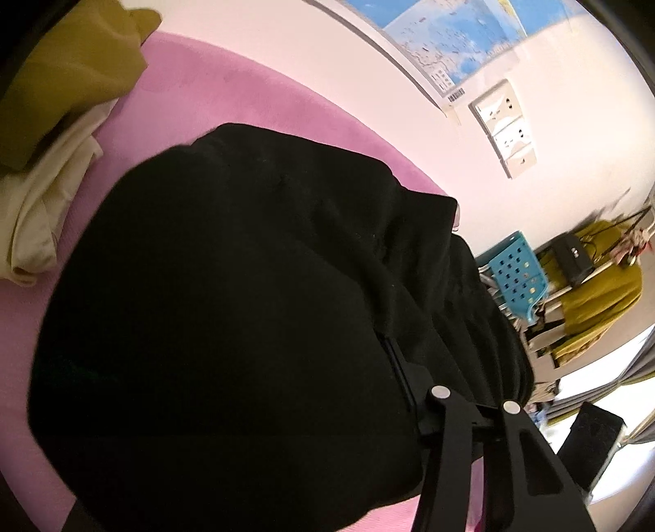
More than 6.1 inches between the camera and the spot at pixel (x=233, y=326)? (Y/N) Answer: N.
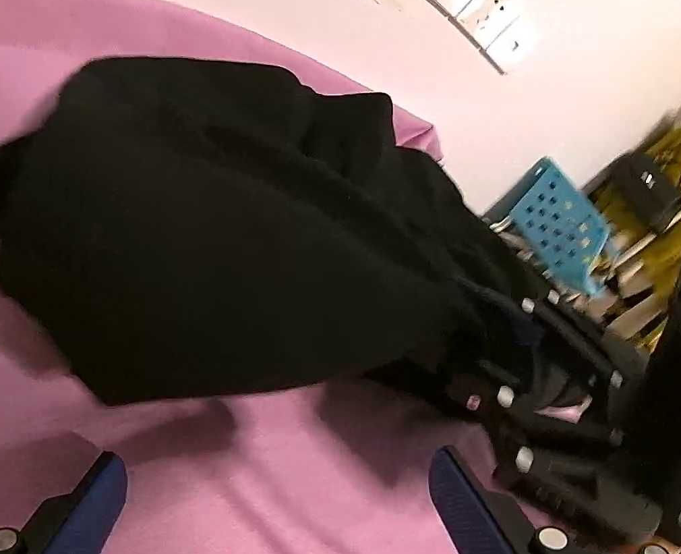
More than 9 inches between the camera and the spot at pixel (x=129, y=523)? (Y/N) Answer: N.
